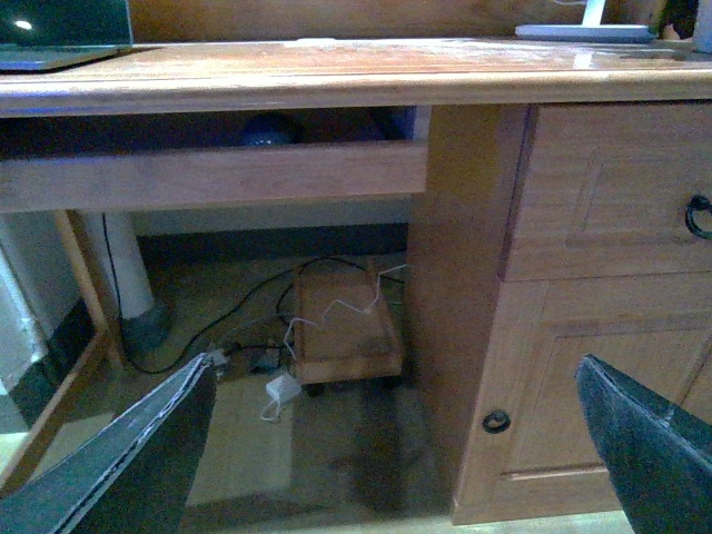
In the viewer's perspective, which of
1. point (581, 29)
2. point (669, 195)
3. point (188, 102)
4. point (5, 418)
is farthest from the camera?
point (5, 418)

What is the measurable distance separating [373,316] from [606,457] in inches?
41.37

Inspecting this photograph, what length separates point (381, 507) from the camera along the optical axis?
2.661 feet

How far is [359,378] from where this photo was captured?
1072mm

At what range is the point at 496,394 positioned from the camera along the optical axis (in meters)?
0.61

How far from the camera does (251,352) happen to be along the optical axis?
1.17m

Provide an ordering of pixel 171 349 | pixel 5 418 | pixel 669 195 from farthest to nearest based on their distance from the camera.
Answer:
pixel 171 349 > pixel 5 418 > pixel 669 195

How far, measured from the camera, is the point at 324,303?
1199mm

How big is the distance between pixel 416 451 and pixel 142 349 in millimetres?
761

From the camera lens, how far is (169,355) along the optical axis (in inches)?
46.01

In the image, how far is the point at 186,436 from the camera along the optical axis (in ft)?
0.28

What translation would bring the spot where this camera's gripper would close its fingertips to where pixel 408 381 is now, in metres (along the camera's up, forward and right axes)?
(-0.238, 0.961, 0.118)

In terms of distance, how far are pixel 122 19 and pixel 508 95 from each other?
0.51 meters

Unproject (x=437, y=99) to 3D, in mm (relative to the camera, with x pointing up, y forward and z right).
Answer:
(150, 383, 70)

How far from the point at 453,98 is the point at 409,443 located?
739mm

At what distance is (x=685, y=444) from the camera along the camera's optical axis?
72mm

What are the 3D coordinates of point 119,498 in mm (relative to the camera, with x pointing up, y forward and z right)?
(-35, 67, -36)

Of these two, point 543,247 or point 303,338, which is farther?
point 303,338

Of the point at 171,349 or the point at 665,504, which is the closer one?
the point at 665,504

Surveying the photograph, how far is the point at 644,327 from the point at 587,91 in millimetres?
341

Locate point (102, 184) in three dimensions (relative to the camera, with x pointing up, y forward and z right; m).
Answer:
(0.075, 0.375, -0.216)

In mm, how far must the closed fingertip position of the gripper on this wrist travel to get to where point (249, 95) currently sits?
329

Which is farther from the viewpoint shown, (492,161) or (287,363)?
(287,363)

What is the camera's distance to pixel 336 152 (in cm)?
39.0

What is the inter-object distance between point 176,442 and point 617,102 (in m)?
0.47

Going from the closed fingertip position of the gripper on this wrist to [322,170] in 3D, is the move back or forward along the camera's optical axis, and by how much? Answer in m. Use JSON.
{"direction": "forward", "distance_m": 0.293}

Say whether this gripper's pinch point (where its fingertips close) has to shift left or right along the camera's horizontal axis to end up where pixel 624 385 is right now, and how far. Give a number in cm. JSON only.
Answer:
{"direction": "right", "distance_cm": 4.5}
